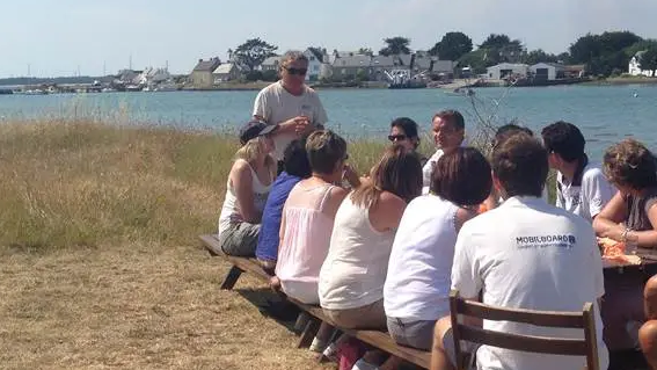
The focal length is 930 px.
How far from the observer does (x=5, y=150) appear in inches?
622

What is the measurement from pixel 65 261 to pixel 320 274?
12.2 feet

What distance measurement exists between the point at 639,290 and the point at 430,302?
0.96 m

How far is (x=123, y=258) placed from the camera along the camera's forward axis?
7992 mm

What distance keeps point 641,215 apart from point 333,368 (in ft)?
5.89

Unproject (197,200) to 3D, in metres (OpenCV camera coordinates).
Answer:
(-1.43, 0.16, 10.23)

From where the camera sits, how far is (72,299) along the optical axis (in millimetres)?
6680

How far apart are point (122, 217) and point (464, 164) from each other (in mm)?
5767

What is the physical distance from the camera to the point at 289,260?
17.1ft

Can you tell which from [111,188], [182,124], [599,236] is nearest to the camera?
[599,236]

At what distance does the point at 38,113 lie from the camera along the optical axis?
19241mm

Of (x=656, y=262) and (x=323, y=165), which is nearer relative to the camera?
(x=656, y=262)

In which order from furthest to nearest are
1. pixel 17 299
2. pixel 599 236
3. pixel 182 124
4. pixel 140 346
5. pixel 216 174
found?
1. pixel 182 124
2. pixel 216 174
3. pixel 17 299
4. pixel 140 346
5. pixel 599 236

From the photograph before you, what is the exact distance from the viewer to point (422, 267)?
3.99 metres

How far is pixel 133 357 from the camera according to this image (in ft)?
17.6

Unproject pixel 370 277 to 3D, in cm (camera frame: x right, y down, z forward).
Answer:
(20, 45, 455)

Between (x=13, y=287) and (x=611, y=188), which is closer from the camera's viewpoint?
(x=611, y=188)

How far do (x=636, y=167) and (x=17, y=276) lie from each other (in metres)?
4.93

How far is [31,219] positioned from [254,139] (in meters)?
3.04

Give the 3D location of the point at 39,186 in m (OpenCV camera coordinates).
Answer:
(-2.99, 0.01, 9.72)

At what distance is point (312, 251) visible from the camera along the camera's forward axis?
5115 millimetres

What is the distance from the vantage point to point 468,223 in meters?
3.44
